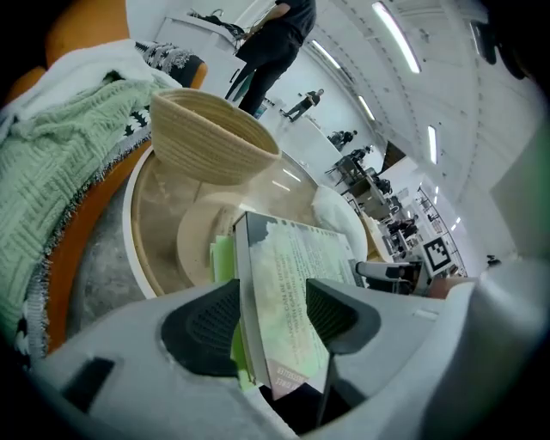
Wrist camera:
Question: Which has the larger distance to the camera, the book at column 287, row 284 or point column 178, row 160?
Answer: point column 178, row 160

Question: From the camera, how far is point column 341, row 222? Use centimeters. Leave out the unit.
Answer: 32.5

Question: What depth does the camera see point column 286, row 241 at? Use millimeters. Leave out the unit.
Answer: 143

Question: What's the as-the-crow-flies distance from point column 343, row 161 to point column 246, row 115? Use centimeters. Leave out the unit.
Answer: 346.9

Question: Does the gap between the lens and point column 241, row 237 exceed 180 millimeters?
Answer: No.

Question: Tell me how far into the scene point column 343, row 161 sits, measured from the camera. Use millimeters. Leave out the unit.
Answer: 2934

